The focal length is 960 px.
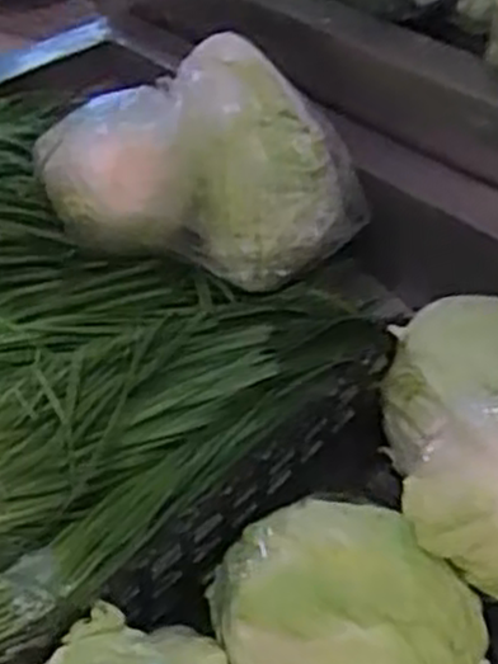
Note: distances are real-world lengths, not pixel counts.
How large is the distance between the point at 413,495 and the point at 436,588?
0.05 metres

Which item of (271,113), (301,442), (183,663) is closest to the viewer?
(183,663)

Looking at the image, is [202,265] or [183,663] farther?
[202,265]

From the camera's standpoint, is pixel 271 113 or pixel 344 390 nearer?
pixel 344 390

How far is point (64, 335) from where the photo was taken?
69.9 cm

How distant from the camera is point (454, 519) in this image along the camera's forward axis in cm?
51.8

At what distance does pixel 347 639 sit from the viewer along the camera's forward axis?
487 millimetres

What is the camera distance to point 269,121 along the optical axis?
77.8cm

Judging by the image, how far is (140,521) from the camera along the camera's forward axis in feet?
1.98

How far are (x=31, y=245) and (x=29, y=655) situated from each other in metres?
0.35

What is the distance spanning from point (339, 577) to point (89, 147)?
39.1 centimetres

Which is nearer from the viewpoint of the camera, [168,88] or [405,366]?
[405,366]

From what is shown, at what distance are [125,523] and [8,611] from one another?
0.301 ft

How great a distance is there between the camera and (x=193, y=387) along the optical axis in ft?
2.21

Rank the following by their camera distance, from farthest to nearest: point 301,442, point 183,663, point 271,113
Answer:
point 271,113
point 301,442
point 183,663

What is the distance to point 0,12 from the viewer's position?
2445mm

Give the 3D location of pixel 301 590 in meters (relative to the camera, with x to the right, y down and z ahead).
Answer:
(0.028, 0.137, 0.501)

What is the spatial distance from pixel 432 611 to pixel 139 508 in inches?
7.94

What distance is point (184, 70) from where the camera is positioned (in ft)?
2.67

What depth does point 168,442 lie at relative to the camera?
64.9cm

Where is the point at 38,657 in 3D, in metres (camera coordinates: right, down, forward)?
(-0.113, 0.175, 0.494)

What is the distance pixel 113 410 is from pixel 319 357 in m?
0.17

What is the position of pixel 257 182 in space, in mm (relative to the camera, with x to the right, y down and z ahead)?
(5, -116, 776)
